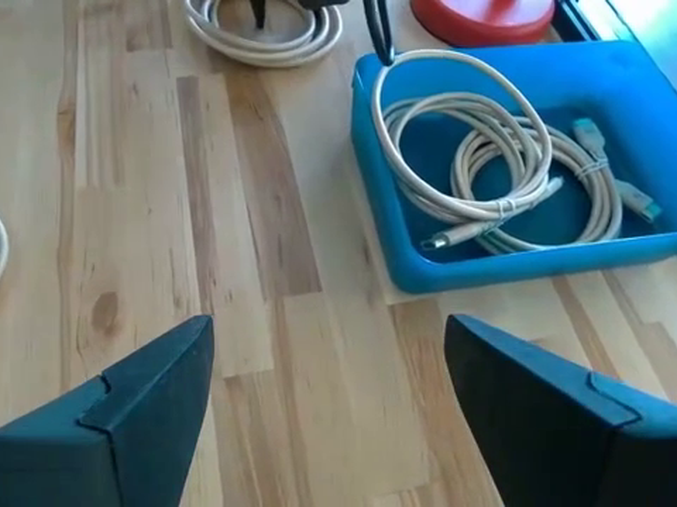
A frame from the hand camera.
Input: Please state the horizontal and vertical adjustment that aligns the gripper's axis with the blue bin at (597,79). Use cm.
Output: right by 26.3 cm and up by 5.9 cm
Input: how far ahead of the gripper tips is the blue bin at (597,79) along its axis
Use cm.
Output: 34.3 cm
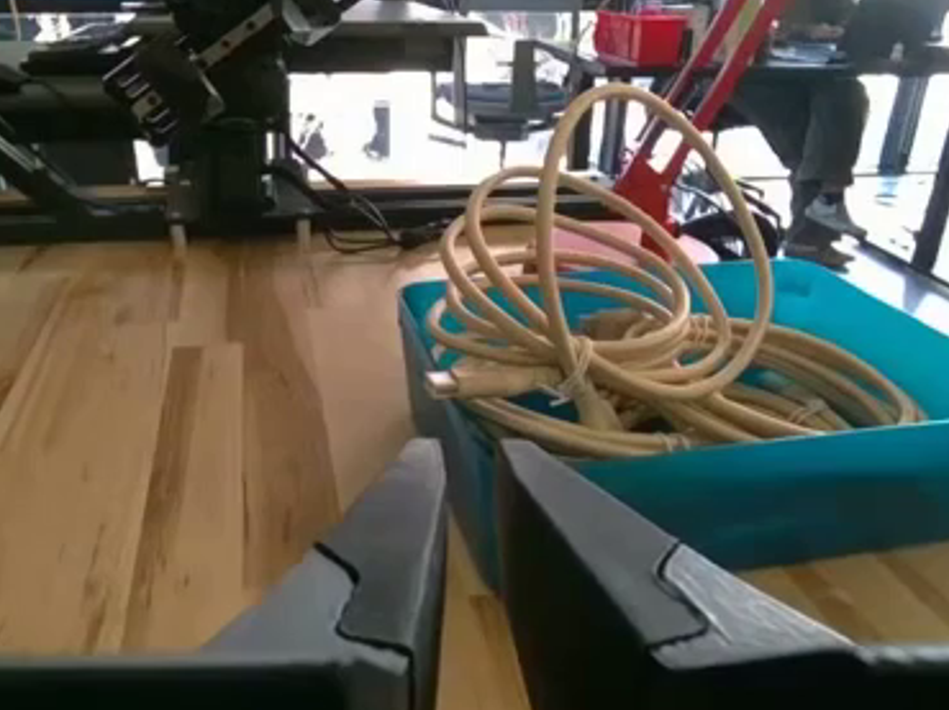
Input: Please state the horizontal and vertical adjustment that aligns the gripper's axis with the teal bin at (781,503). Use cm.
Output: right by 14.3 cm and down by 12.8 cm
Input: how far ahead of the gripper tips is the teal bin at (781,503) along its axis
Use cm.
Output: 19.3 cm
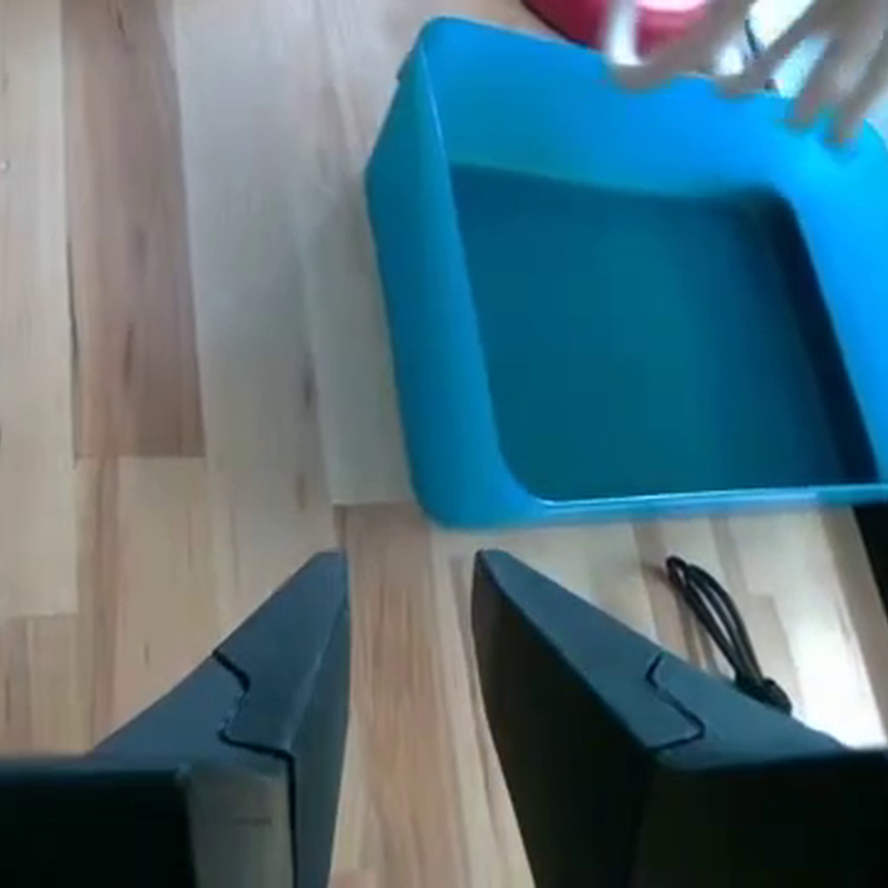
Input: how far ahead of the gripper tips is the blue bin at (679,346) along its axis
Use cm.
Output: 27.9 cm
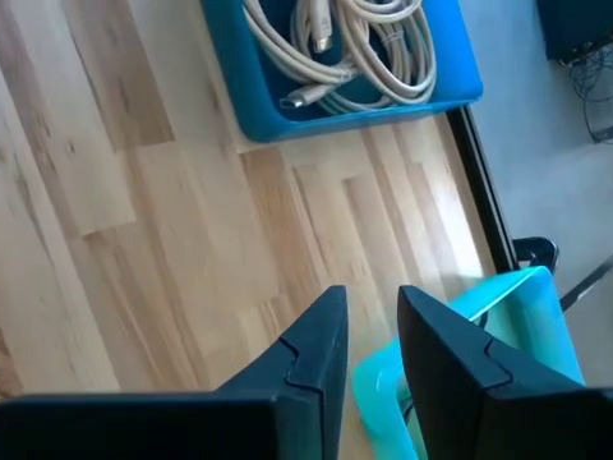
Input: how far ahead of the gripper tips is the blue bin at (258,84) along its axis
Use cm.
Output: 20.6 cm
